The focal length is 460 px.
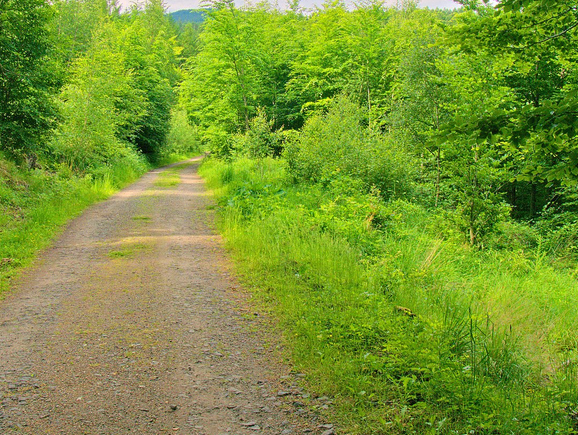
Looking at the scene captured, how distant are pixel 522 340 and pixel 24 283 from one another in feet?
21.6

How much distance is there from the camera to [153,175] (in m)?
25.3

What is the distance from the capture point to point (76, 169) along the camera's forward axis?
1781 centimetres

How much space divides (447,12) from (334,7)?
45.9 m

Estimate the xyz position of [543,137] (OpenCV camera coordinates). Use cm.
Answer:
(177, -56, 313)

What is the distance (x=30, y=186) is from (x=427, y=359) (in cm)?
1152

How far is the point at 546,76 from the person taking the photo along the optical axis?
17.5 meters

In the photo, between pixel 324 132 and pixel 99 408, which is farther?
pixel 324 132

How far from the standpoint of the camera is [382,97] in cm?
2879

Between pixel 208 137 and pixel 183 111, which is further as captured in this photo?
pixel 183 111

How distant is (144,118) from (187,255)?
981 inches

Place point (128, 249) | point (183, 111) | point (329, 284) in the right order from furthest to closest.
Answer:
point (183, 111)
point (128, 249)
point (329, 284)

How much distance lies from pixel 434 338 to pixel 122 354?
119 inches

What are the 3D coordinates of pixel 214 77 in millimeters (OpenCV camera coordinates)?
(-4430, -8404, 27330)

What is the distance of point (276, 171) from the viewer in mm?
16189

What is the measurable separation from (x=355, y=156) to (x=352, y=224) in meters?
4.90

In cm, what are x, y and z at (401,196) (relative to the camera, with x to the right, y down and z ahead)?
(327, -62, 1331)

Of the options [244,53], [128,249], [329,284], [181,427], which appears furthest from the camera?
[244,53]

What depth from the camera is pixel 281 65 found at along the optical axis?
3346cm

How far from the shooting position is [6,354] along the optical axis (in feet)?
15.4

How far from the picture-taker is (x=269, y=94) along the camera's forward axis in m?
32.0

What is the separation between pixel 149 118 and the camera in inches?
1244

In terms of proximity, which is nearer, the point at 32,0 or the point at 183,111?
the point at 32,0
